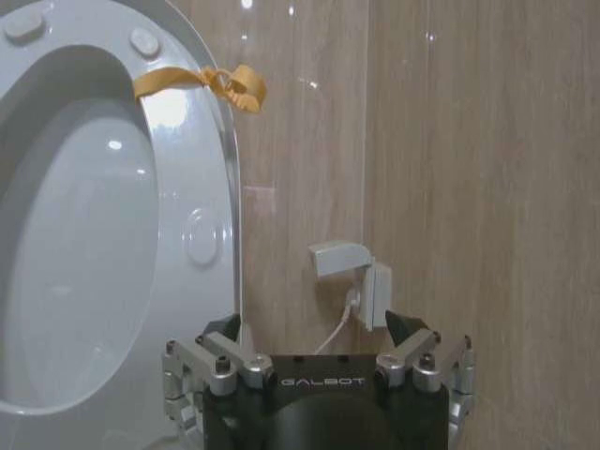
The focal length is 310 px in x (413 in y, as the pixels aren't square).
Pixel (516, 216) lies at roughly 0.34 metres from the camera.
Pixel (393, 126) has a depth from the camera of 0.62 metres.
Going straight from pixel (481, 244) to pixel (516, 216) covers 0.05 metres.
